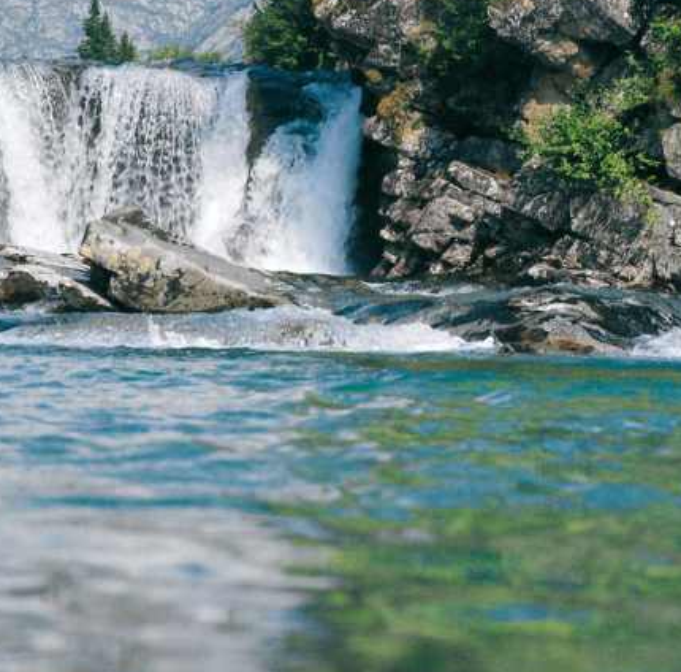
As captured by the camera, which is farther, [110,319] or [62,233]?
[62,233]

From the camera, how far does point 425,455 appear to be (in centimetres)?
502

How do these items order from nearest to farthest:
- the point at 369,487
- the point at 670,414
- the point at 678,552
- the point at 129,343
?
the point at 678,552, the point at 369,487, the point at 670,414, the point at 129,343

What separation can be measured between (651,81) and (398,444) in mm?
20105

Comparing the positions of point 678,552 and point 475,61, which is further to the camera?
point 475,61

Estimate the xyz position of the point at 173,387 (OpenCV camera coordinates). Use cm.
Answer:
(-112, 33, 801)

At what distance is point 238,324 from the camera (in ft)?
48.9

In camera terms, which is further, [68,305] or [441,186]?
[441,186]

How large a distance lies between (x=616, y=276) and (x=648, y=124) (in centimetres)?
328

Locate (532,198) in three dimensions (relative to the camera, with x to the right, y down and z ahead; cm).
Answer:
(415, -296, 2508)

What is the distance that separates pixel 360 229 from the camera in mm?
30134

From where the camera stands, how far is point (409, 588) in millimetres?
2780

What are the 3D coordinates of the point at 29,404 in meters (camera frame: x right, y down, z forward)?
(-1.73, 0.37, 6.70)

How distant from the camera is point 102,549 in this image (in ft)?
10.2

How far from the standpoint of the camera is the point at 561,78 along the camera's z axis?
25325mm

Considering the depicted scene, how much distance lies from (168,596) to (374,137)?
26679 millimetres

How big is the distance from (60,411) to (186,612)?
159 inches

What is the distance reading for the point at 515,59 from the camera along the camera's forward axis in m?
26.8

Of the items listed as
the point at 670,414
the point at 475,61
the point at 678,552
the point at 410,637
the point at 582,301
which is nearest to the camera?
the point at 410,637

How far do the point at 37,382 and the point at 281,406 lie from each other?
2226 millimetres

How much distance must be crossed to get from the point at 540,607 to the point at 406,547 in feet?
2.10

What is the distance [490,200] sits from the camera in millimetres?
26096

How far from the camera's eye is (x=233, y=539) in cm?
328
